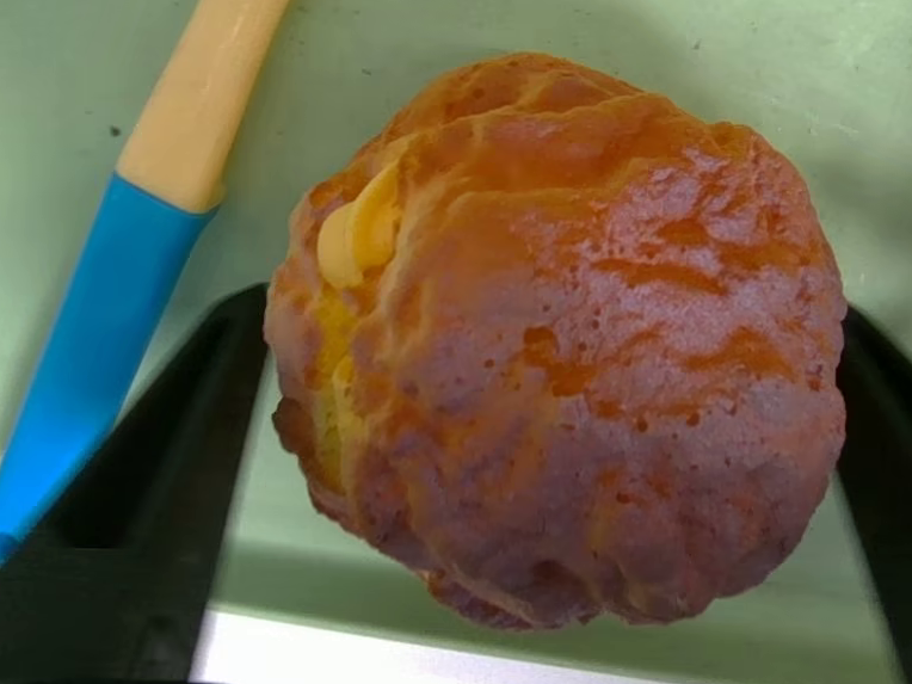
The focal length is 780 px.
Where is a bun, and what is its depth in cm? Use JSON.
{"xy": [565, 368], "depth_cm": 6.6}
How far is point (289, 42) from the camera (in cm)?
11.1
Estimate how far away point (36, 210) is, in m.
0.125
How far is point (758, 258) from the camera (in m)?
0.071
